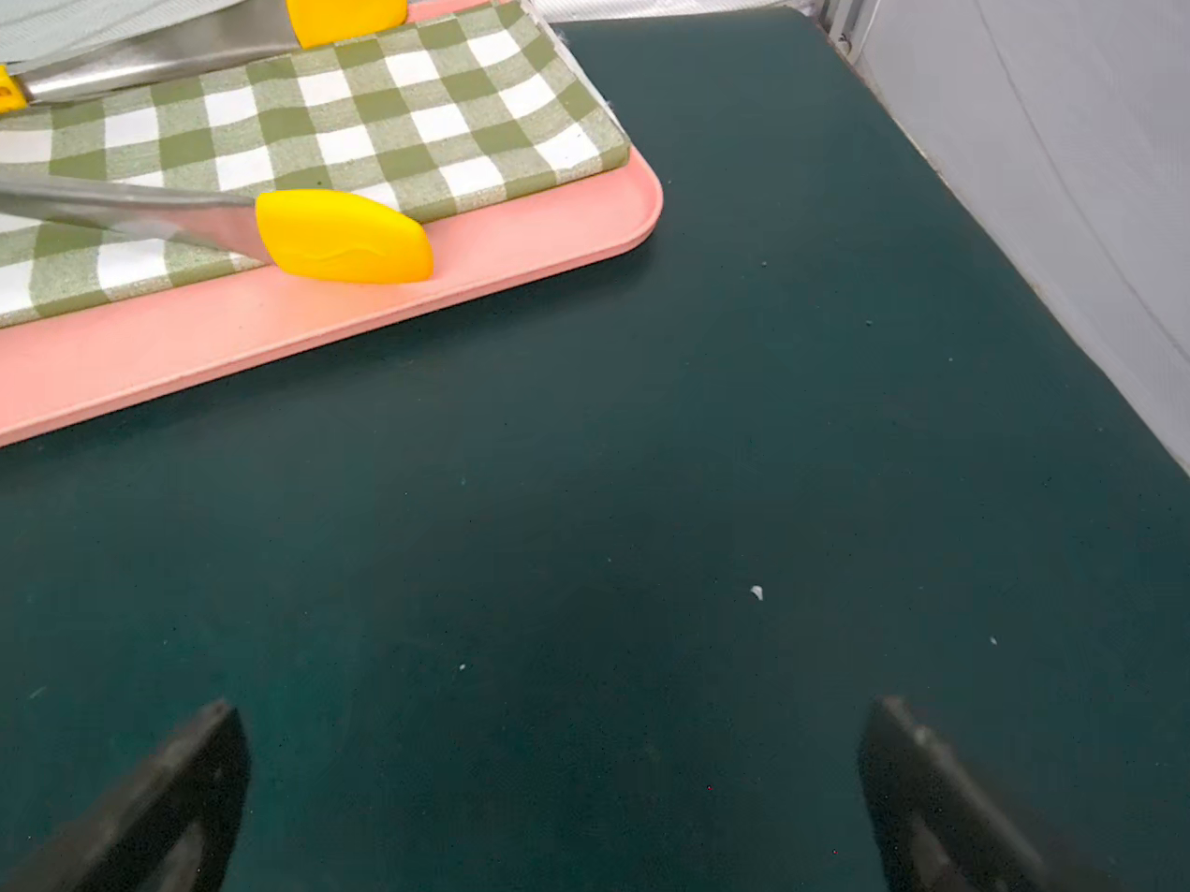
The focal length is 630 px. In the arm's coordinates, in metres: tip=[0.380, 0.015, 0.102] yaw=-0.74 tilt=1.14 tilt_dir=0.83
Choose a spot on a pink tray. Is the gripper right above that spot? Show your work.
Pink tray: at (169, 358)
Going straight down, the gripper lands at: (533, 827)
Gap right in the image ≈ -0.145 m
Gap up in the image ≈ 0.141 m
Image right, in the arm's axes = (cos(yaw), sin(yaw)) = (cos(-0.74), sin(-0.74)) = (0.738, -0.674)
Image up, in the arm's axes = (-sin(yaw), cos(yaw)) = (0.674, 0.738)
Move = gap right × image right + gap up × image up = -0.145 × (0.738, -0.674) + 0.141 × (0.674, 0.738) = (-0.012, 0.202) m
New position = tip + move = (0.380, 0.015) + (-0.012, 0.202) = (0.368, 0.217) m
Distance to move = √((-0.012)² + 0.202²) = 0.202 m
Lined up (within 0.02 m)? 0.202 ≥ 0.02, so no
